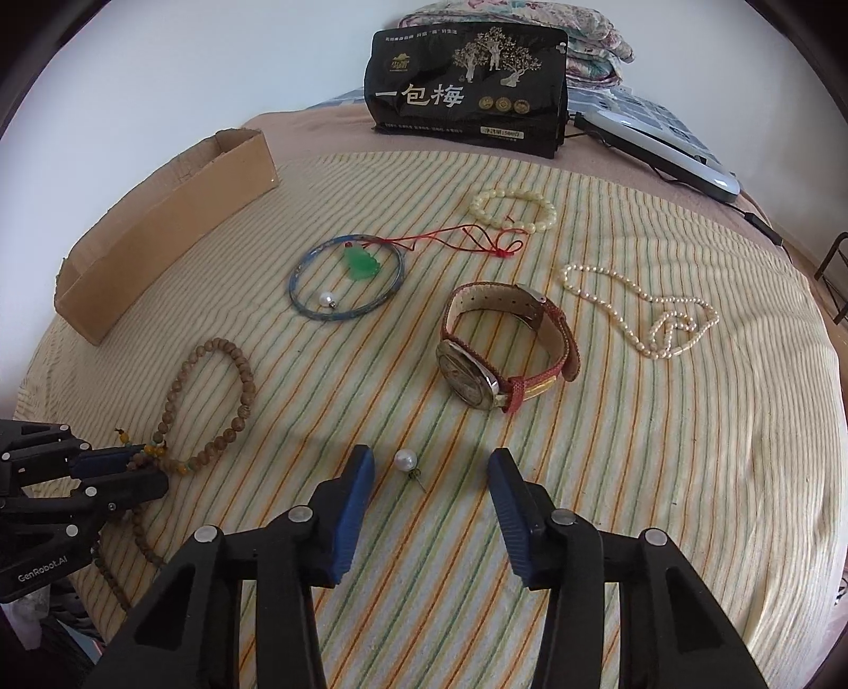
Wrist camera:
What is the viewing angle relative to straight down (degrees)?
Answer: 35
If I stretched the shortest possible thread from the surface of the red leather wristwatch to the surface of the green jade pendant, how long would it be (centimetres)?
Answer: 5.6
